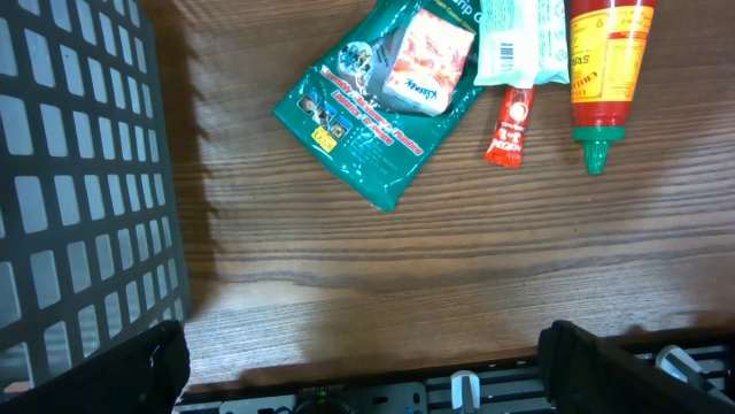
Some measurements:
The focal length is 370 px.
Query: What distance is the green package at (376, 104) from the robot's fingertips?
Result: 263 millimetres
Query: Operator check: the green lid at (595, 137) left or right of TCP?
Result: right
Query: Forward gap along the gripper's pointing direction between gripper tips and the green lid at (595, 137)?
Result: 247 millimetres
